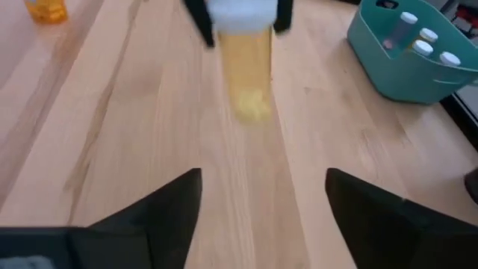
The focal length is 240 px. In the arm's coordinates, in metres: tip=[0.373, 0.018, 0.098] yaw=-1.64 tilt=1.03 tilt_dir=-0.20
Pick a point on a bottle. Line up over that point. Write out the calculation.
Bottle: at (45, 12)
Where the gripper would land: (224, 240)
Error right in the image ≈ -0.228 m
Error up in the image ≈ 0.237 m
Image right, in the arm's axes = (cos(yaw), sin(yaw)) = (cos(-1.64), sin(-1.64)) = (-0.069, -0.998)
Image up, in the arm's axes = (-sin(yaw), cos(yaw)) = (0.998, -0.069)
Move = error right × image right + error up × image up = -0.228 × (-0.069, -0.998) + 0.237 × (0.998, -0.069) = (0.252, 0.211) m
Target = tip + move = (0.373, 0.018) + (0.252, 0.211) = (0.625, 0.229) m
Distance to move = √(0.252² + 0.211²) = 0.329 m
Lined up before moving (within 0.02 m)? 0.329 ≥ 0.02, so no
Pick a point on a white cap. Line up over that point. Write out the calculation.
White cap: at (422, 47)
Where the gripper would land: (224, 240)
Error right in the image ≈ 0.272 m
Error up in the image ≈ 0.265 m
Image right, in the arm's axes = (cos(yaw), sin(yaw)) = (cos(-1.64), sin(-1.64)) = (-0.069, -0.998)
Image up, in the arm's axes = (-sin(yaw), cos(yaw)) = (0.998, -0.069)
Move = error right × image right + error up × image up = 0.272 × (-0.069, -0.998) + 0.265 × (0.998, -0.069) = (0.246, -0.290) m
Target = tip + move = (0.373, 0.018) + (0.246, -0.290) = (0.619, -0.272) m
Distance to move = √(0.246² + (-0.290)²) = 0.380 m
Lined up before moving (within 0.02 m)? 0.380 ≥ 0.02, so no
